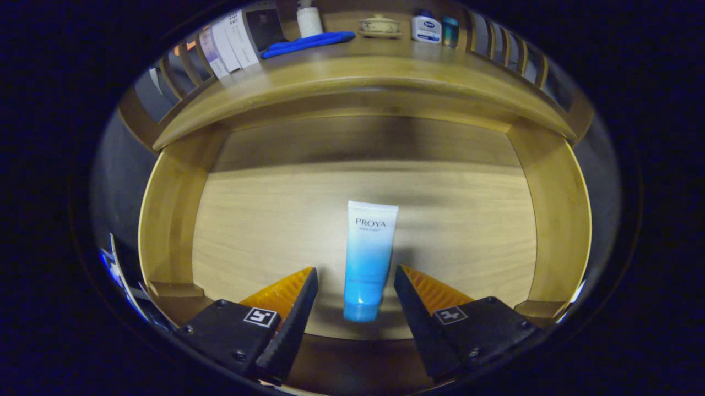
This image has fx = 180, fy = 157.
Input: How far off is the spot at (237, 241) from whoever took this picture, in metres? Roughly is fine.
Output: About 0.17 m.
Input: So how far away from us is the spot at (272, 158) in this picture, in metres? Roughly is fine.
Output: Maybe 0.22 m.
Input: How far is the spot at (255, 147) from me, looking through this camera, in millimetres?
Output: The depth is 226 mm.
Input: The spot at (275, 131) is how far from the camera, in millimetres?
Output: 234 mm or so.
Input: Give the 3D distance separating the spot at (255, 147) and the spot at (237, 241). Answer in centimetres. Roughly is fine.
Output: 16 cm or so.
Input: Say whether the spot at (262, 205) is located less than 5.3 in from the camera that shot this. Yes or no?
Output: No
